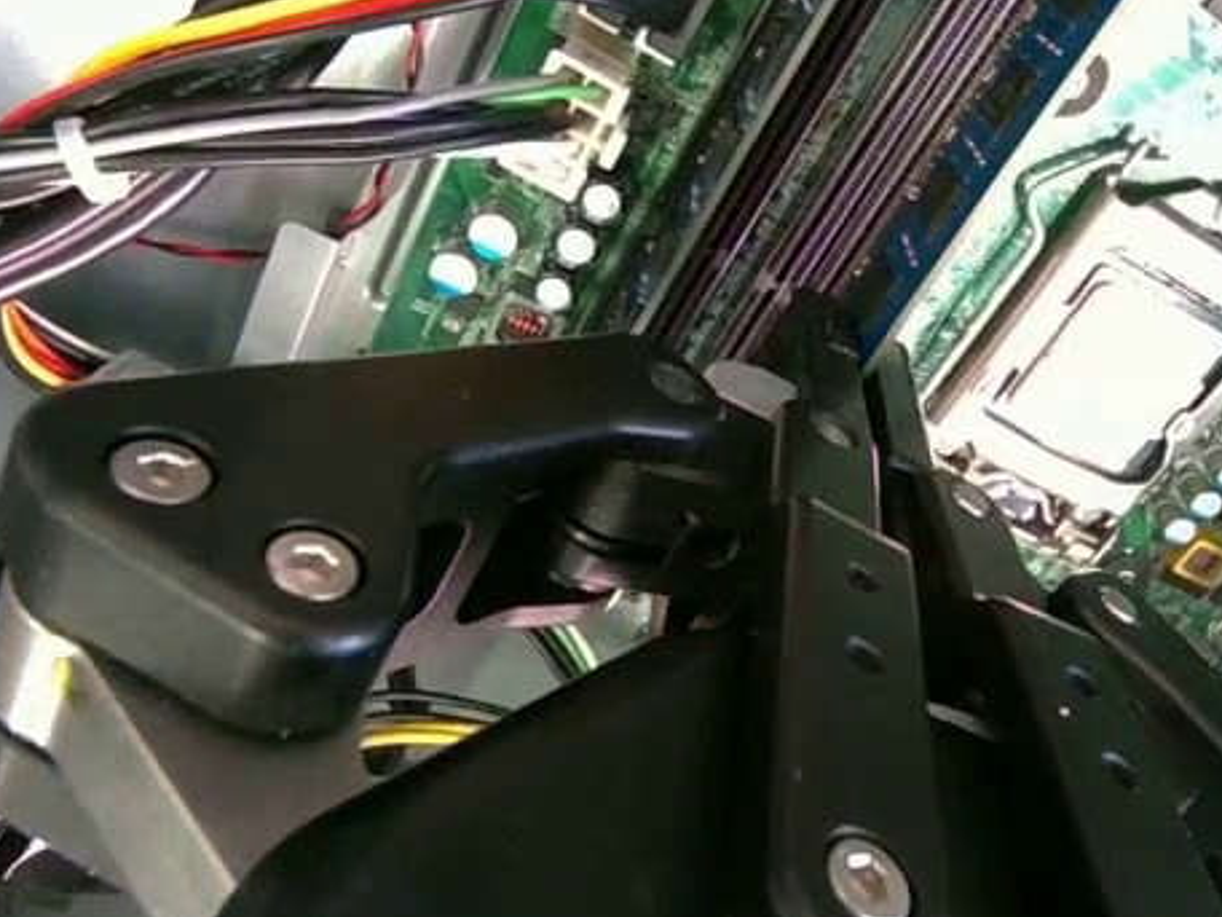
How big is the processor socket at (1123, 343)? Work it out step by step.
Actual span ≈ 5.5 cm
Endpoints: (1024, 479), (1208, 228)
Apparent span = sqrt((1208 - 1024)^2 + (479 - 228)^2) = 311 px
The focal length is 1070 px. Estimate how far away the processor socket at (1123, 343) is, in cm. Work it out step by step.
Depth = focal length * actual span / apparent span = 1070 * 5.5 / 311 = 18.9 cm
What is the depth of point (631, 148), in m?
0.17
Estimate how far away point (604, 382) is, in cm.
11.2
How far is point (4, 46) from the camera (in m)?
0.18
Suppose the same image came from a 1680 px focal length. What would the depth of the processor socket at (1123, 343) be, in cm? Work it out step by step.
Depth = focal length * actual span / apparent span = 1680 * 5.5 / 311 = 29.7 cm
